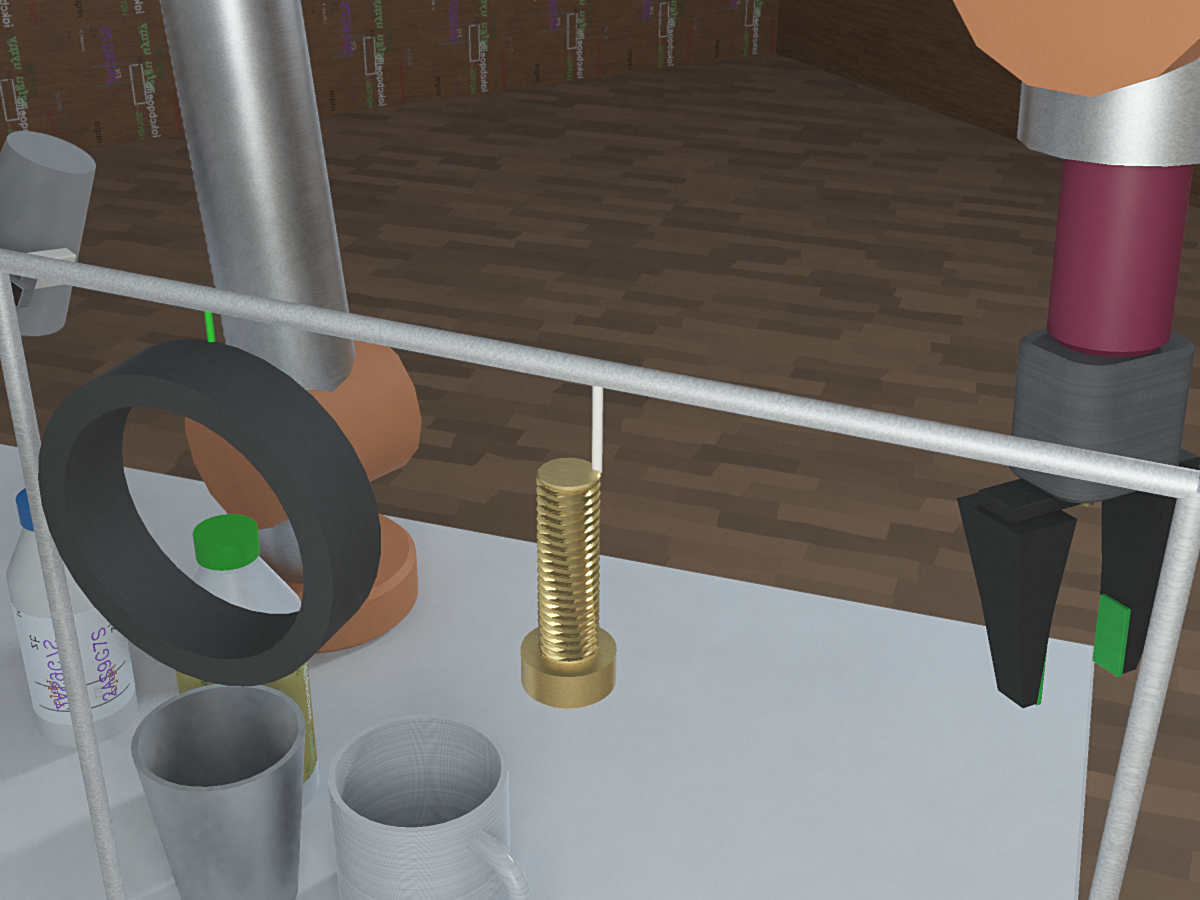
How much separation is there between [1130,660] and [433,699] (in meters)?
0.41

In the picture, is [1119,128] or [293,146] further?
[293,146]

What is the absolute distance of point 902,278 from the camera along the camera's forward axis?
3.09 metres

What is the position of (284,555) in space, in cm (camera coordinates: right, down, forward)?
(-18.5, 6.2, 88.4)

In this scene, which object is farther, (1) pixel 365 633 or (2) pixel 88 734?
(1) pixel 365 633

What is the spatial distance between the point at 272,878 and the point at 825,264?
2.61m

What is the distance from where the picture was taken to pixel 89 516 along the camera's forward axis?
16.58 inches

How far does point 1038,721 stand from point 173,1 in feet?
1.96

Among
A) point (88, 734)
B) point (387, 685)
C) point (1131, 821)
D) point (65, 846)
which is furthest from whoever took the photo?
point (387, 685)

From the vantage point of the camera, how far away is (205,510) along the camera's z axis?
1.03 metres

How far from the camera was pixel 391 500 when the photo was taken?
2.28 meters

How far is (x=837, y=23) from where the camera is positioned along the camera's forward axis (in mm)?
4465

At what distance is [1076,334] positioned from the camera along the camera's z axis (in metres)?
0.51

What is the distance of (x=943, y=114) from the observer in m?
4.16

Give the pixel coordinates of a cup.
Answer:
(232, 819)

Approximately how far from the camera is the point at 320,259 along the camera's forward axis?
82.0cm

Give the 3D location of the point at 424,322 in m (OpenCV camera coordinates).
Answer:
(-0.334, -0.242, 2.872)

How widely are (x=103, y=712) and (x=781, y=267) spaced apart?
2474 millimetres
